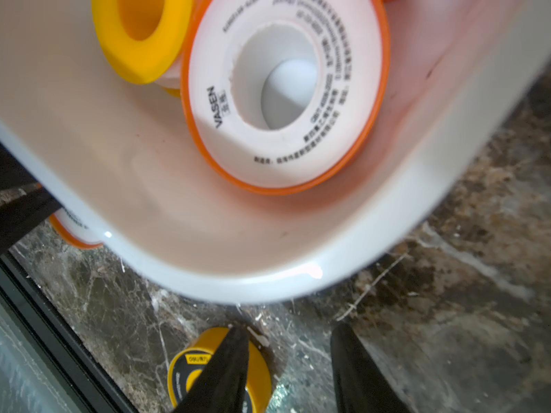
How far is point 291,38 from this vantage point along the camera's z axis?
0.076 meters

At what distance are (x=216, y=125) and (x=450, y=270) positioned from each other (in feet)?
0.338

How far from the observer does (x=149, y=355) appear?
16.9cm

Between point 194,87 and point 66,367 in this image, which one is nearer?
point 194,87

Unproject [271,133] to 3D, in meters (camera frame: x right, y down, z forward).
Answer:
(-0.001, -0.023, 0.079)

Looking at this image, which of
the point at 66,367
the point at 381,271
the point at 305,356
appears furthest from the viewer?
the point at 66,367

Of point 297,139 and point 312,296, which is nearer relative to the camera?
point 297,139

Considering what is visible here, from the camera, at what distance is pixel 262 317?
12.4 cm

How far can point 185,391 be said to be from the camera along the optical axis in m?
0.128

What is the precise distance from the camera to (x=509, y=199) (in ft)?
0.247

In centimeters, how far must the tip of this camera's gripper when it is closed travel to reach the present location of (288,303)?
2.1

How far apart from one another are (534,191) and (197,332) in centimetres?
17.1

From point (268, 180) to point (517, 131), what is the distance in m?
0.085

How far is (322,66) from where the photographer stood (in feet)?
0.229

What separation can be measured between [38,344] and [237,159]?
0.284 m

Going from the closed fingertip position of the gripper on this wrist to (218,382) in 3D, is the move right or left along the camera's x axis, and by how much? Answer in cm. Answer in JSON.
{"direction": "left", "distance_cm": 2.2}

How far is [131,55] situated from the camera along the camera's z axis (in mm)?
99

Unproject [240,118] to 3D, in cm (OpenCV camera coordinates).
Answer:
(-1.2, -2.9, 8.3)

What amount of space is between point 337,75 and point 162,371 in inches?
7.76

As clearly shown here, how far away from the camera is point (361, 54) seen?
65 millimetres

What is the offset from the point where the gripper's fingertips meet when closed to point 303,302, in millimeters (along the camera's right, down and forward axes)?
(8, -7, 17)

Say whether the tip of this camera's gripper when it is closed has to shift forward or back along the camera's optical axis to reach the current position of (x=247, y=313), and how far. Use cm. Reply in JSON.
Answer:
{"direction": "forward", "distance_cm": 3.2}

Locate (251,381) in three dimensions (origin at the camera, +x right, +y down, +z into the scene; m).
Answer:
(-0.011, 0.080, 0.114)

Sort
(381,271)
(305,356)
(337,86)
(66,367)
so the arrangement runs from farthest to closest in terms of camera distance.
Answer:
(66,367) > (305,356) > (381,271) > (337,86)

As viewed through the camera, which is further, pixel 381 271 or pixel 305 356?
pixel 305 356

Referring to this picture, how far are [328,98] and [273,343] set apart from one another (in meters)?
0.113

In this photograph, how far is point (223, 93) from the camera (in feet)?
0.277
